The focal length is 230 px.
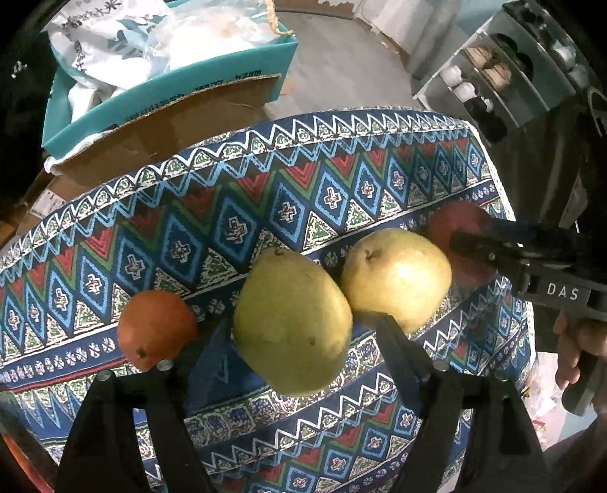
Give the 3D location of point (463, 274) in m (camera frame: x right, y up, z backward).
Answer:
(0.124, -0.014, -0.147)

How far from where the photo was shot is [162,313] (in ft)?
0.311

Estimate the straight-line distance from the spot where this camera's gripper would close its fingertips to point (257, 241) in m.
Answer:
0.054

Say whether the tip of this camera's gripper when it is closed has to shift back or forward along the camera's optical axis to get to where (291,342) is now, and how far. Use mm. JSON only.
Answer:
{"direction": "back", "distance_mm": 38}

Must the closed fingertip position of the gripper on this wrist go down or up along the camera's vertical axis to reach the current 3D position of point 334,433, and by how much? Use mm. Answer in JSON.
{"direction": "down", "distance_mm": 105}

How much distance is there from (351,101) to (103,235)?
2.780ft

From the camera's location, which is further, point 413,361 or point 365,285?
point 365,285

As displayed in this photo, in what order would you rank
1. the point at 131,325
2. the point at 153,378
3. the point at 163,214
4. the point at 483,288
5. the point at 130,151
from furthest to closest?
the point at 130,151 > the point at 483,288 > the point at 163,214 > the point at 131,325 > the point at 153,378

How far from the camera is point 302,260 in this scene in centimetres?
11.1

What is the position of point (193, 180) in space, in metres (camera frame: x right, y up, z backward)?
(-0.064, 0.044, -0.121)

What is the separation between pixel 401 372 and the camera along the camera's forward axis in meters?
0.077

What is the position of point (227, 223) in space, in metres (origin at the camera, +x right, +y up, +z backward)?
(-0.045, 0.019, -0.134)

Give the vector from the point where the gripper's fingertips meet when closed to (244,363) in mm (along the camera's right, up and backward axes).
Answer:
(-38, -36, -8)

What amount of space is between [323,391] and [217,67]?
33.8 centimetres

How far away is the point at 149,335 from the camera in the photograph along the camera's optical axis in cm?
8.7

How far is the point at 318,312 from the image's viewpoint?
0.097 m

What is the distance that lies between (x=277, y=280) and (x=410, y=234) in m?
0.080

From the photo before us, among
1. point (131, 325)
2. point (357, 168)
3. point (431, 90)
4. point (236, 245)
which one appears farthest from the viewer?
point (431, 90)

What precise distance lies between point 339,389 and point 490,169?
0.312 meters

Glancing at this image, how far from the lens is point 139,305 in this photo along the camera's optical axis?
0.300 feet

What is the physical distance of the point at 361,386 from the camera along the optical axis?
15.7 centimetres

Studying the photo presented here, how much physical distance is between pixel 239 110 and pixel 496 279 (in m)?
0.417

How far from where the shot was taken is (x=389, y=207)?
182 millimetres

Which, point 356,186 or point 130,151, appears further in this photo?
point 130,151

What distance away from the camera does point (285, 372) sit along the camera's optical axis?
0.097 meters

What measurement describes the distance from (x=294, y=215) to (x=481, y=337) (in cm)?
24.3
